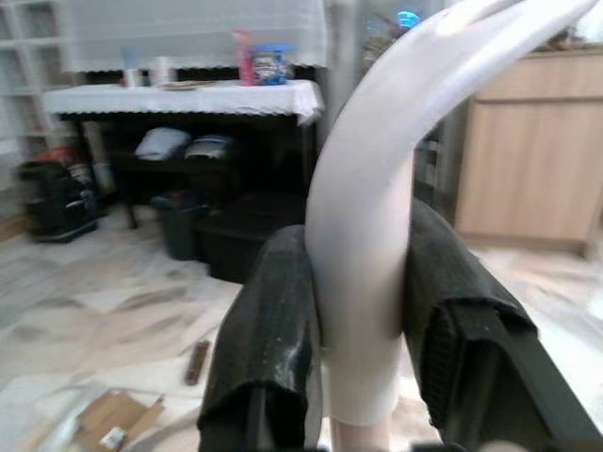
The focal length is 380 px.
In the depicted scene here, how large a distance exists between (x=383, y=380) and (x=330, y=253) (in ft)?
0.129

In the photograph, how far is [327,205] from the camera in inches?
2.74

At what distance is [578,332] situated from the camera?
1162 mm

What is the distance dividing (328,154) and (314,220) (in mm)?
13

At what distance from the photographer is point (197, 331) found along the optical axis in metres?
1.228

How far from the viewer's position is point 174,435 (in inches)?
35.70

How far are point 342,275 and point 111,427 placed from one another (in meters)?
1.071

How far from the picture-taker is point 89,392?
3.343 feet

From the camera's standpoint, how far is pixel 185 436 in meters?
0.903

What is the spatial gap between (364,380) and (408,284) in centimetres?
2.9

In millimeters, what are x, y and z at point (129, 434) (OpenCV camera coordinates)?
(-401, 502, 884)

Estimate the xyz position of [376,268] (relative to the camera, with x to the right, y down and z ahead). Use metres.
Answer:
(0.014, 0.009, 0.071)

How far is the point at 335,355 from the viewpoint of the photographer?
85mm

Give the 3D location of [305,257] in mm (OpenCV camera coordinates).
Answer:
(1, 8, 78)

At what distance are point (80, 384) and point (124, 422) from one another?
0.223 meters

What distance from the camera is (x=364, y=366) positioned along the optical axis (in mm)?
85

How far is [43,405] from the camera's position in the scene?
990 millimetres
